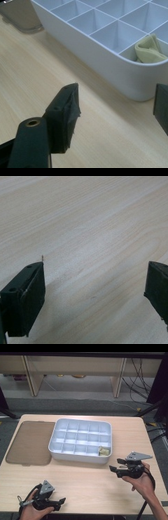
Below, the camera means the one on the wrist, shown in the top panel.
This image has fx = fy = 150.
Estimate the distance that separates the cloth at 148,49 and pixel 47,36. 0.232 metres
What's the camera's distance to pixel 108,59? 0.178 metres
Along the viewing direction, how far away is pixel 39,95? 0.248 metres
Looking at this photo, what's the depth of the cloth at 148,49? 0.189 metres
Check if pixel 132,34 is closer to camera than pixel 68,150. Return a boolean. False
I need to know which is nearer the camera, pixel 93,104 or pixel 47,36. Pixel 93,104
